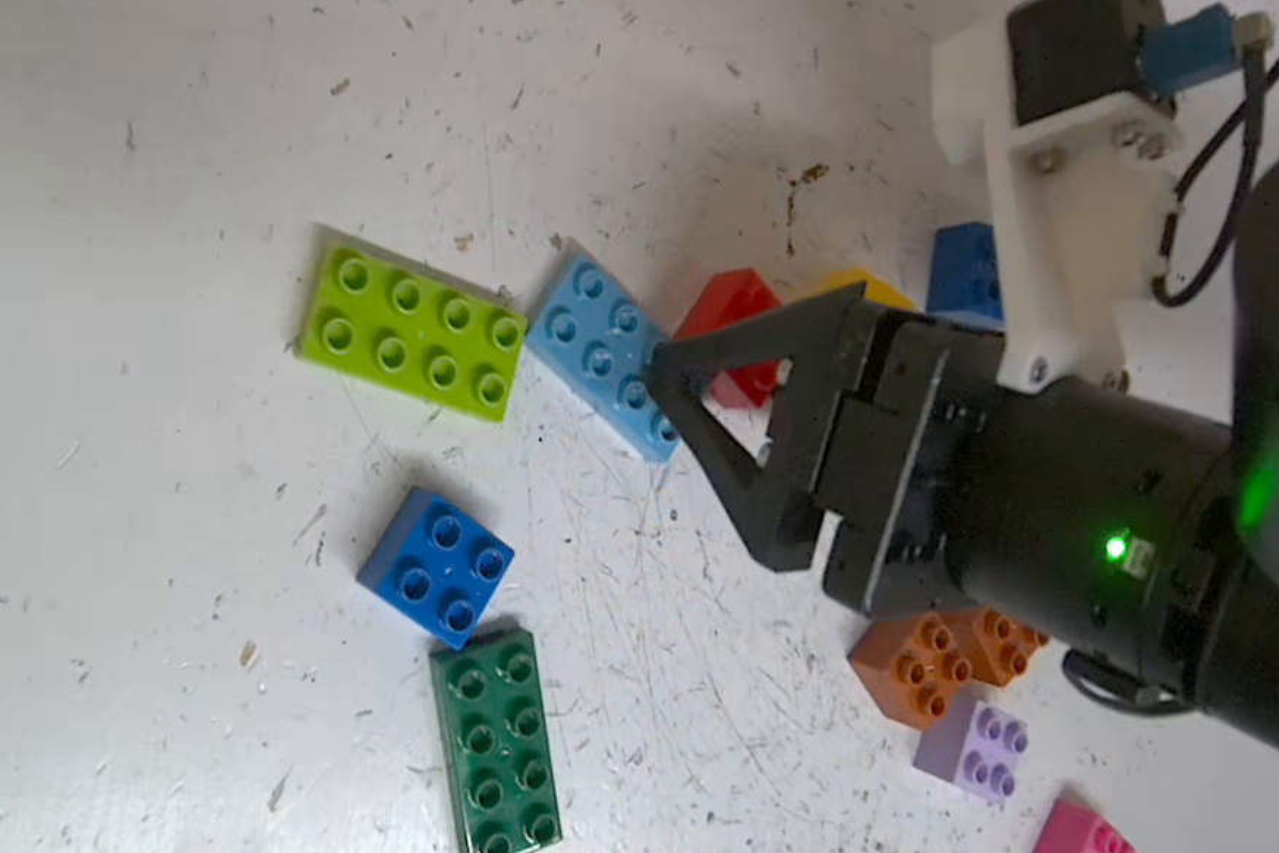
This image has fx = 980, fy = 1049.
Question: Measure the width of the blue square lego brick seen at (431,566) from the image. Give it in inches.
Answer: 1.4

Question: Find the depth of the blue square lego brick seen at (431,566). Give it in inches.
Answer: 10.9

